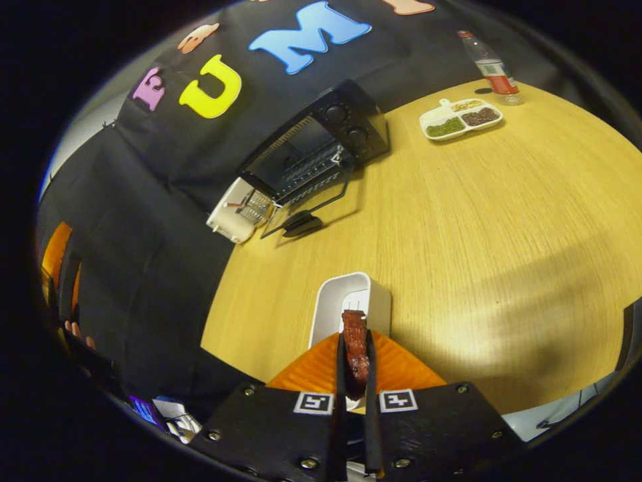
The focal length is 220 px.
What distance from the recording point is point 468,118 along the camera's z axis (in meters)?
0.24

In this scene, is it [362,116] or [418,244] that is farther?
[362,116]

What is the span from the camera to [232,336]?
43.2cm

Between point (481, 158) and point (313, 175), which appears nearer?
point (481, 158)

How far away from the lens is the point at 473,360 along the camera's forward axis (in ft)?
0.36

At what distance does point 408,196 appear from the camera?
10.57 inches

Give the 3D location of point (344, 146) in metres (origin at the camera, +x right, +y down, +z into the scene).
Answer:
(0.039, -0.201, 0.370)

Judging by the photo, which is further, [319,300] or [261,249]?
[261,249]

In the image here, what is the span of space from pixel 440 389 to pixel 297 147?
2.114 feet

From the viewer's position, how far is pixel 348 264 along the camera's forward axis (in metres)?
0.28

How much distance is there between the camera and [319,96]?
288mm

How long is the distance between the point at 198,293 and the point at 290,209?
937 mm

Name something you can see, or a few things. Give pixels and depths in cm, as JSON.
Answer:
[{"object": "meat strip", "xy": [356, 351], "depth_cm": 10.5}]

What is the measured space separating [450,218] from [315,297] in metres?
0.21

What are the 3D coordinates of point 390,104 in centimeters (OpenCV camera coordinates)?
(18.6, -46.0, 49.1)

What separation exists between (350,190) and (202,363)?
93.4cm

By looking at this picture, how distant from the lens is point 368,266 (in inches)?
9.97

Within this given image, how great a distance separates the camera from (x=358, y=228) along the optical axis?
30.8 centimetres
